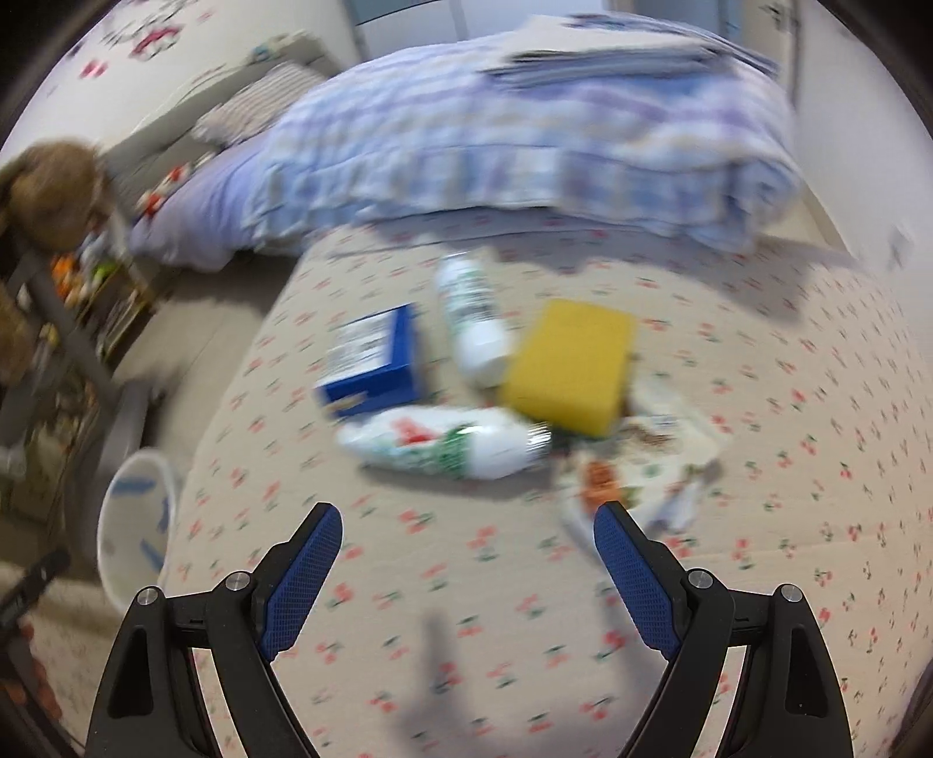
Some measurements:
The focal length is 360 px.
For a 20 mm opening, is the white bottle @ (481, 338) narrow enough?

Nope.

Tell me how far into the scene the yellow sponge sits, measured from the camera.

177 mm.

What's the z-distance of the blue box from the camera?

188 mm.

